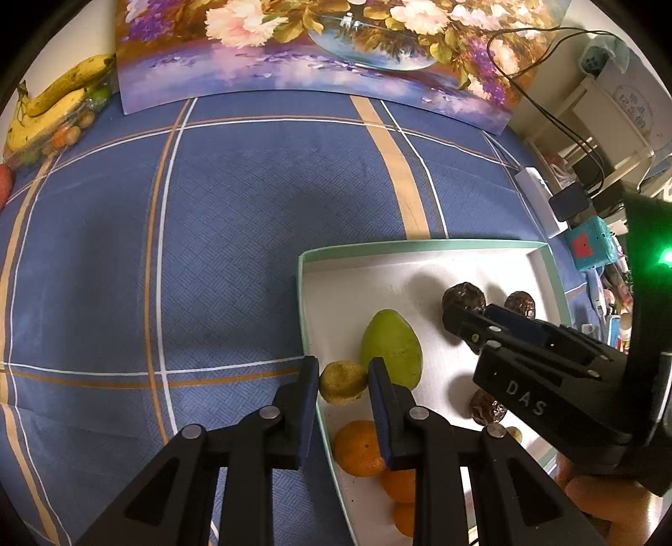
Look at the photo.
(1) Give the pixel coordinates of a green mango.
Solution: (x=391, y=347)
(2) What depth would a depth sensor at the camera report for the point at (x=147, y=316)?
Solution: Approx. 13.8 centimeters
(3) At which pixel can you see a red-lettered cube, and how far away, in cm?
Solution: I don't see a red-lettered cube.
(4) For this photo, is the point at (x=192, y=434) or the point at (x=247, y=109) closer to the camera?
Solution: The point at (x=192, y=434)
